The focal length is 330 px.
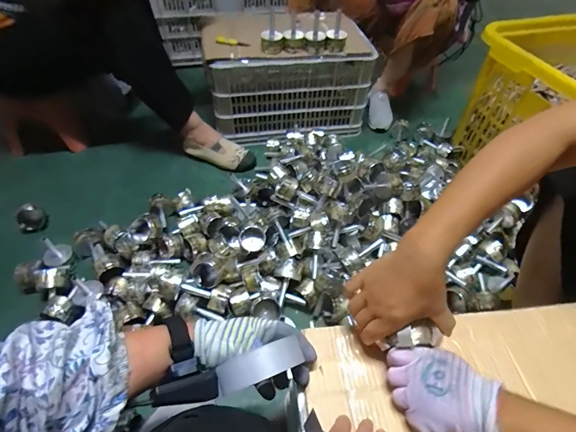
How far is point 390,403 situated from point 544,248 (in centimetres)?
42.3

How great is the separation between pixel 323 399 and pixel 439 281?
0.20 meters

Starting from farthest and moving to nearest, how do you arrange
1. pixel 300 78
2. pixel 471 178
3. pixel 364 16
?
pixel 364 16
pixel 300 78
pixel 471 178

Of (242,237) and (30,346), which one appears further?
(242,237)

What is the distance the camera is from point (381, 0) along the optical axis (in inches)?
49.91

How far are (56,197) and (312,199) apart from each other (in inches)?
35.73

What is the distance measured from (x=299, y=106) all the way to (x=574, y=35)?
82.6 centimetres

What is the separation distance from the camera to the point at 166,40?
4.712 ft

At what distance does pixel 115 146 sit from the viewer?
113.4cm

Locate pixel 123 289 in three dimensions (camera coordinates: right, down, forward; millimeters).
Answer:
(-364, 163, 727)

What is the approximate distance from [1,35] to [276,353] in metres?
1.09

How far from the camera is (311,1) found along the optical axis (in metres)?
1.31

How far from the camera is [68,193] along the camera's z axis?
3.721 feet

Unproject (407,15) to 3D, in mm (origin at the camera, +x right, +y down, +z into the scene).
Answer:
(375, -630, 1036)

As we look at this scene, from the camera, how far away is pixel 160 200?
2.945 ft

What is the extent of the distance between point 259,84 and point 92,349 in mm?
866

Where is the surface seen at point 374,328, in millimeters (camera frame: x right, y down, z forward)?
(101, 132, 387)

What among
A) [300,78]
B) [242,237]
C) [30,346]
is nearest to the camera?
[30,346]

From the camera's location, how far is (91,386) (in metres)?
0.31

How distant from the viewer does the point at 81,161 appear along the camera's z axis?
3.579 feet

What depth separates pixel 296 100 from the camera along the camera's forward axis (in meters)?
1.06

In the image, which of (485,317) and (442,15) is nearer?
(485,317)

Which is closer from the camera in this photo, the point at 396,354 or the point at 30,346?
the point at 30,346
